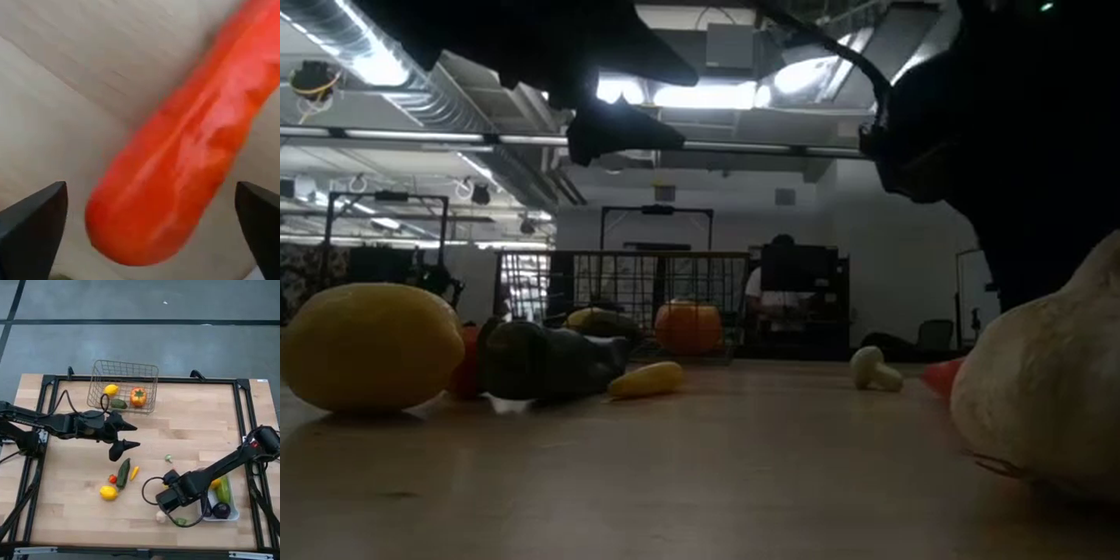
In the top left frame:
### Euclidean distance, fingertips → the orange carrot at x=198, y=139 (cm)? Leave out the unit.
3.2

